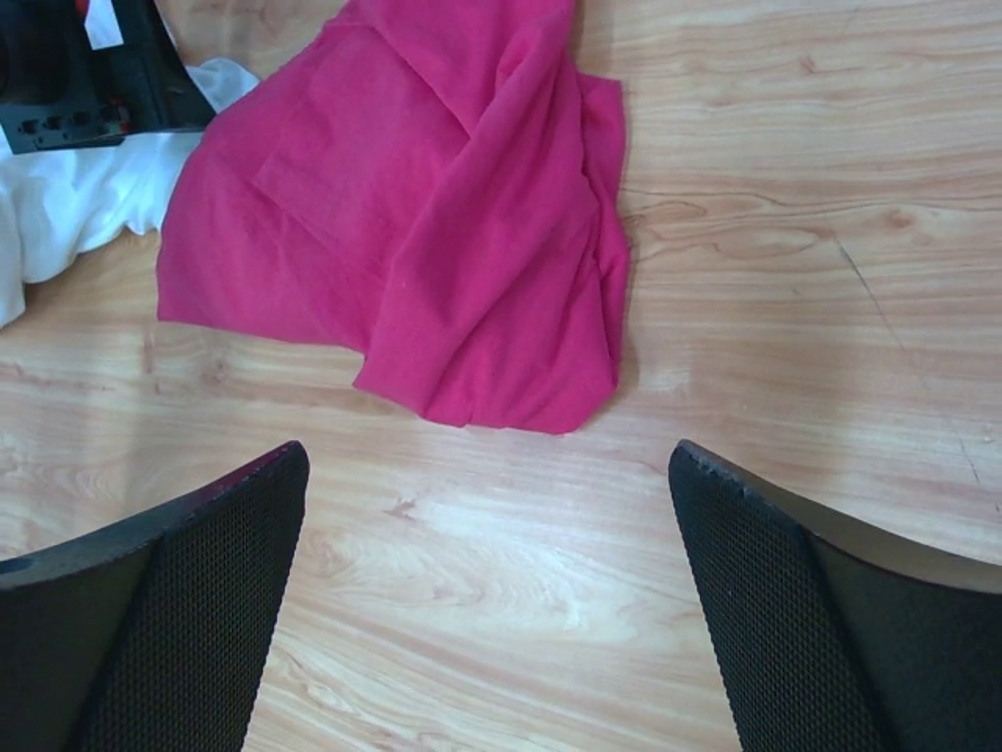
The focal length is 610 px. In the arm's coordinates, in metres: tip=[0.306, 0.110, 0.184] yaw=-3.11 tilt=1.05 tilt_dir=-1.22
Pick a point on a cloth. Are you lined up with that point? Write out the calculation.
Cloth: pixel (401, 202)
Going straight down, the gripper lands at: (656, 445)
Offset right in the image ~ -0.129 m
Offset up in the image ~ 0.133 m
Image right, in the arm's axes = (cos(yaw), sin(yaw)) = (cos(-3.11), sin(-3.11)) = (-1.000, -0.032)
Image up, in the arm's axes = (-sin(yaw), cos(yaw)) = (0.032, -1.000)
Move = offset right * image right + offset up * image up = -0.129 * (-1.000, -0.032) + 0.133 * (0.032, -1.000) = (0.133, -0.129) m
Target = tip + move = (0.306, 0.110) + (0.133, -0.129) = (0.439, -0.019) m
Distance to move = sqrt(0.133**2 + (-0.129)**2) = 0.185 m
Lined up (within 0.02 m)? 0.185 >= 0.02, so no
